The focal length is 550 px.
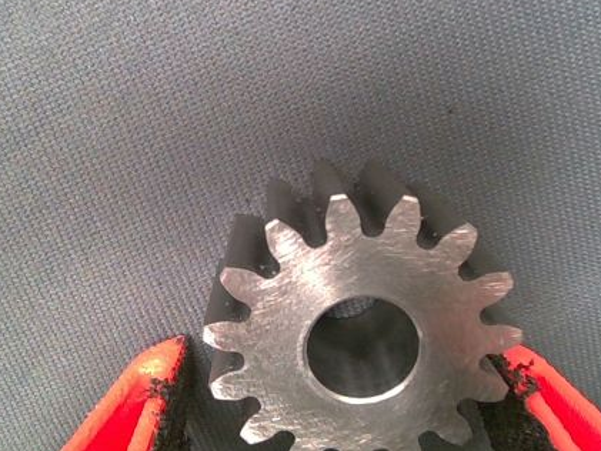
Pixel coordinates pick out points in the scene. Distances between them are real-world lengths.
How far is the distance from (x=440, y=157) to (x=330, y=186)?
0.025 m

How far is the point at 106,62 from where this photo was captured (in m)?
0.083

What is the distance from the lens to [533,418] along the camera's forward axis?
0.076 m

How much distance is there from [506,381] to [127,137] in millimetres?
68

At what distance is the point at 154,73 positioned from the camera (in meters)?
0.084

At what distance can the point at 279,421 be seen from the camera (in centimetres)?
7.8

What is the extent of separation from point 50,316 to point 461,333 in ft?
0.220

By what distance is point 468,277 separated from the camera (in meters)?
0.075

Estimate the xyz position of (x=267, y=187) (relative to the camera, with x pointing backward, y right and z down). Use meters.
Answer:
(-0.087, -0.005, -0.006)

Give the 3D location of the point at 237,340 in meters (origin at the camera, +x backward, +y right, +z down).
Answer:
(-0.075, -0.009, 0.016)

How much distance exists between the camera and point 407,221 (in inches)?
2.82

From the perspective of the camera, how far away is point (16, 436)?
9.8 cm

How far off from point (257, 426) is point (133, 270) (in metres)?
0.033

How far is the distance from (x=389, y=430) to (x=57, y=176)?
6.4cm

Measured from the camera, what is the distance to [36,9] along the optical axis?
3.15 inches

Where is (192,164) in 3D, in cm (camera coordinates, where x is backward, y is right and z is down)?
(-8.8, -1.7, -1.0)

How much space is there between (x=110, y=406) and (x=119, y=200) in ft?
0.105

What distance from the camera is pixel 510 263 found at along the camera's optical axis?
96mm
